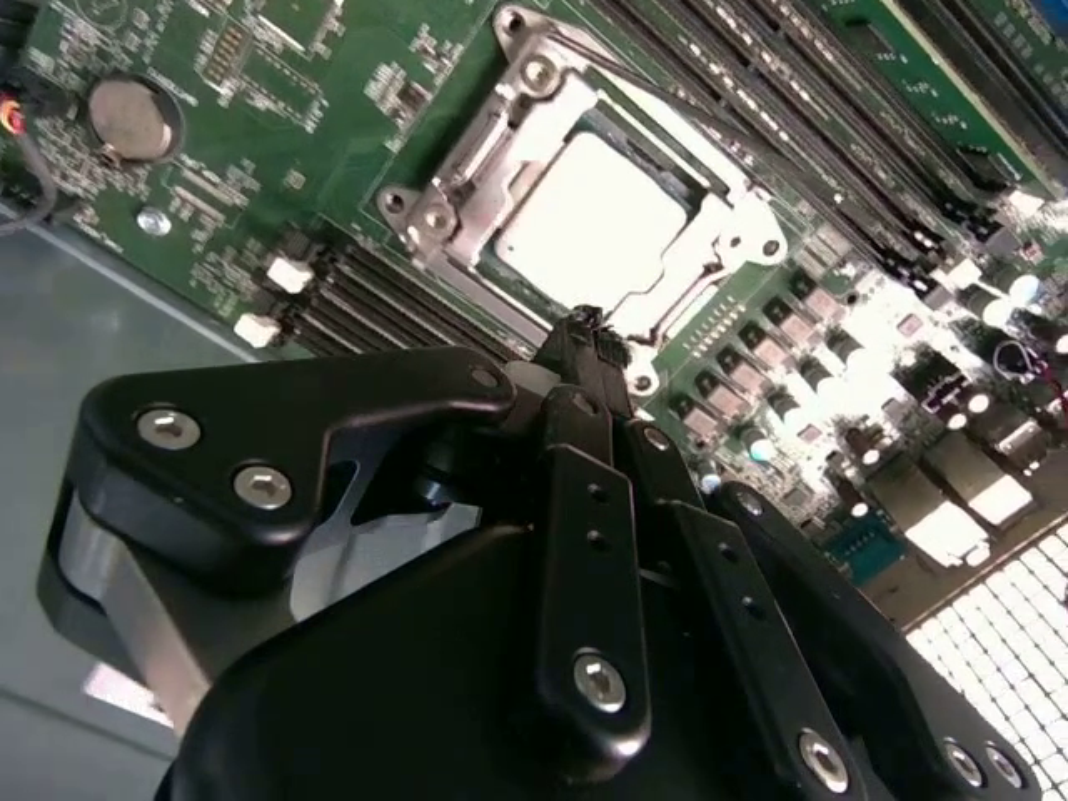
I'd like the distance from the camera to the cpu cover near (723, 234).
Somewhere near 18.4 centimeters.
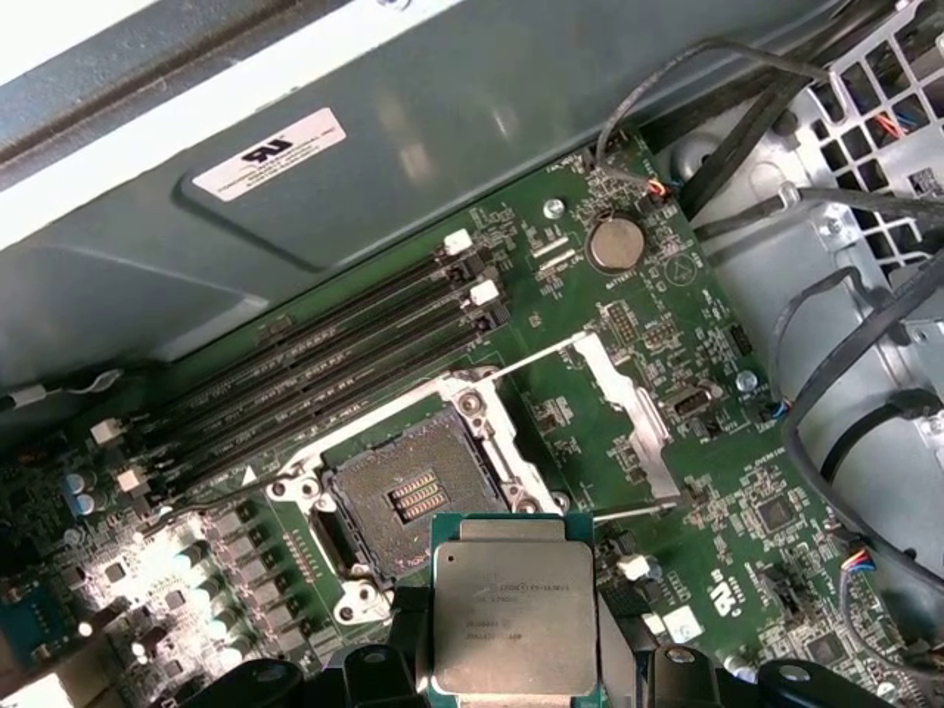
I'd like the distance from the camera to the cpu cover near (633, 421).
Somewhere near 22.6 centimeters.
